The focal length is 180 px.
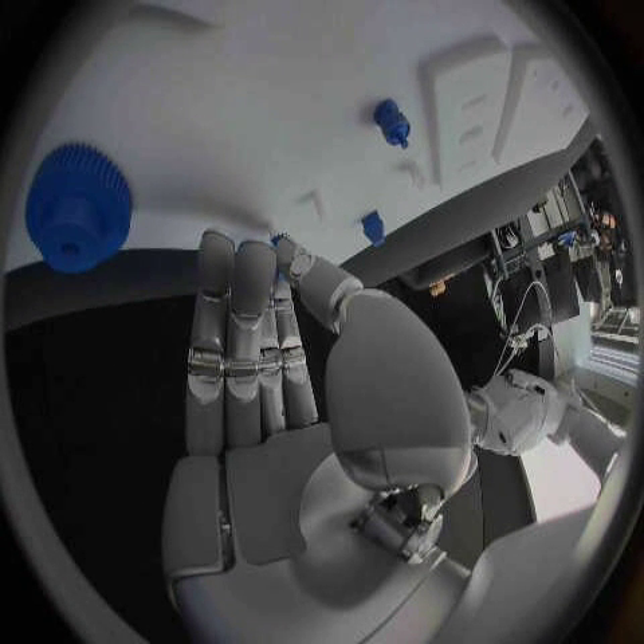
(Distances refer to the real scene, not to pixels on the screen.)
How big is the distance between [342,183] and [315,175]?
2.3 cm

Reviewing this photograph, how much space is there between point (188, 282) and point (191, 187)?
0.111 meters

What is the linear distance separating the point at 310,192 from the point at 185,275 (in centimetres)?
12.9

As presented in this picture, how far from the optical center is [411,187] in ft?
0.431

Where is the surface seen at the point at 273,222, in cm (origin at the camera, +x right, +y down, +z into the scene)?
(-3.3, -6.1, 12.7)

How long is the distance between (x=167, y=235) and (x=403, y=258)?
435mm

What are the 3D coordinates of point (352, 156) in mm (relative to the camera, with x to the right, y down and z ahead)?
(21, -80, 90)

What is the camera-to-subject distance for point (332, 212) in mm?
141

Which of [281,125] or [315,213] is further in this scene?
[315,213]

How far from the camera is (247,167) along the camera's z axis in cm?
7.6

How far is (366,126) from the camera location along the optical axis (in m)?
0.072

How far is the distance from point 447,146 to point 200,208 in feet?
0.527

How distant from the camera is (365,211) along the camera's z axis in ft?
0.502

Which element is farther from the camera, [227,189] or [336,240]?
[336,240]

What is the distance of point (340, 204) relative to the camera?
13.4 centimetres

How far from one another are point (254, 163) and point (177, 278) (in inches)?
4.86

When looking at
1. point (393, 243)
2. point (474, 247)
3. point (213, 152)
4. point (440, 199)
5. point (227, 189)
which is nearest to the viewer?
point (213, 152)

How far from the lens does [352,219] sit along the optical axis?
0.161 metres

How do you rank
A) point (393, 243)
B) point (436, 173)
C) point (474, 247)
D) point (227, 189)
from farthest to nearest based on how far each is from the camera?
point (474, 247) → point (393, 243) → point (436, 173) → point (227, 189)

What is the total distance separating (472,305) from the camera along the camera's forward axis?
208.9 cm

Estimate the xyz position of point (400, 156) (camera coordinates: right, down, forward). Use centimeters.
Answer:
(5.6, -9.0, 9.5)

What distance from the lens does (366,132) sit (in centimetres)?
7.5

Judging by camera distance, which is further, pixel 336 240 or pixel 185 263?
pixel 336 240
